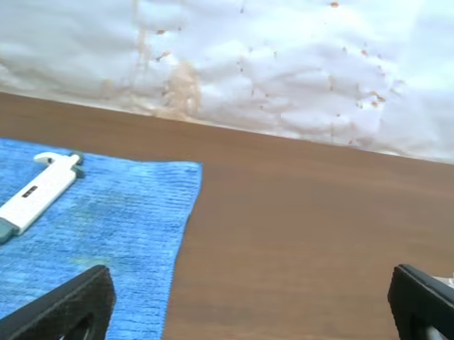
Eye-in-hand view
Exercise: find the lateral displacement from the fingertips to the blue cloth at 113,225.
15.8 cm to the left
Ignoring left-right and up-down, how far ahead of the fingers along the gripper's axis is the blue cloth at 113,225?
19.5 cm
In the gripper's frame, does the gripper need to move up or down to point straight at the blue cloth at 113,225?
down
